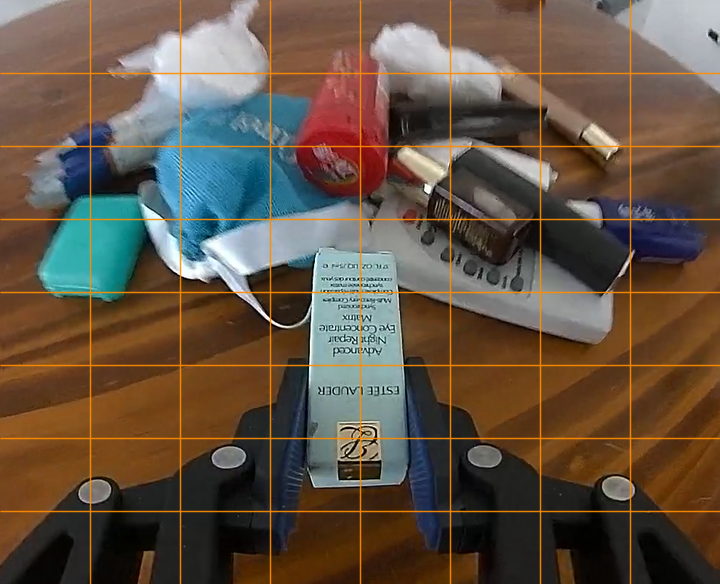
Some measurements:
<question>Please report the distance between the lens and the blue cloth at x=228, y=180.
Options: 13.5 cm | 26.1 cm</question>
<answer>13.5 cm</answer>
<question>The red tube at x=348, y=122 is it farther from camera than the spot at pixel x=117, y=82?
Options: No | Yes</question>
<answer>No</answer>
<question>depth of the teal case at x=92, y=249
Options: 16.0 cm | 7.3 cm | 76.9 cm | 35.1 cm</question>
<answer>16.0 cm</answer>
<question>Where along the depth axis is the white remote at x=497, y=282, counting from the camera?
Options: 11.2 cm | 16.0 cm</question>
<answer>16.0 cm</answer>
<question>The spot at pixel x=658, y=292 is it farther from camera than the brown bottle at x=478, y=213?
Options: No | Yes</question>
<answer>Yes</answer>
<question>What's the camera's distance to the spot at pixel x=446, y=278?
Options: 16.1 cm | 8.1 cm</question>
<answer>16.1 cm</answer>
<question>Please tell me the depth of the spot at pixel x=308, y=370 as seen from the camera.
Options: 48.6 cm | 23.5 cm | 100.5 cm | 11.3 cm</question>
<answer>11.3 cm</answer>
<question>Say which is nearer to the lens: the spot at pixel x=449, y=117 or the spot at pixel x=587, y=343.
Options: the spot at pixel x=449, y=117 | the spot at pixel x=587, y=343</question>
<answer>the spot at pixel x=587, y=343</answer>
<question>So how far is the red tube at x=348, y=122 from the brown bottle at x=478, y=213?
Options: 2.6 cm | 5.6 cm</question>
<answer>5.6 cm</answer>
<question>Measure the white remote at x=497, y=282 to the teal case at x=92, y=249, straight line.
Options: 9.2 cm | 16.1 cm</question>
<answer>16.1 cm</answer>
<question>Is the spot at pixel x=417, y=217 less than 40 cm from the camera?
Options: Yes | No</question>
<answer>Yes</answer>
